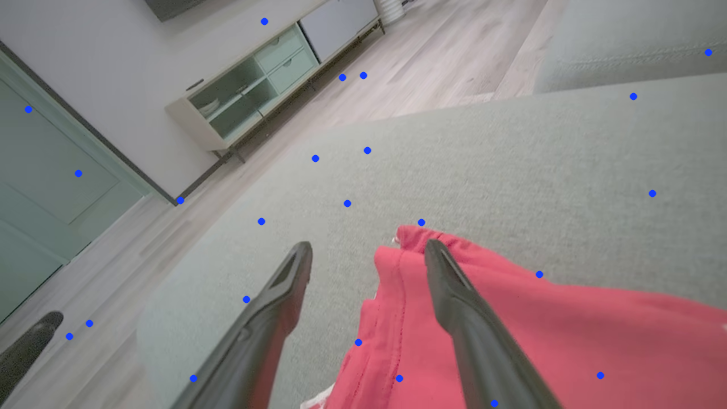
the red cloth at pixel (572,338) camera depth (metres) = 0.11
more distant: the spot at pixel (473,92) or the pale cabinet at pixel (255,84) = pale cabinet at pixel (255,84)
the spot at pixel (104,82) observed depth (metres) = 1.58
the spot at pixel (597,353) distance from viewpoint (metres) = 0.10
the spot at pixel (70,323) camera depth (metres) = 1.50
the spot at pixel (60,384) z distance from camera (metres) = 1.13
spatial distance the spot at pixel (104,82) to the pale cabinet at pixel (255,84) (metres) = 0.87
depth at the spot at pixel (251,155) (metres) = 1.96
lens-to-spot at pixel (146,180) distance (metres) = 1.82
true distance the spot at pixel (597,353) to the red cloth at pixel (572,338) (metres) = 0.01
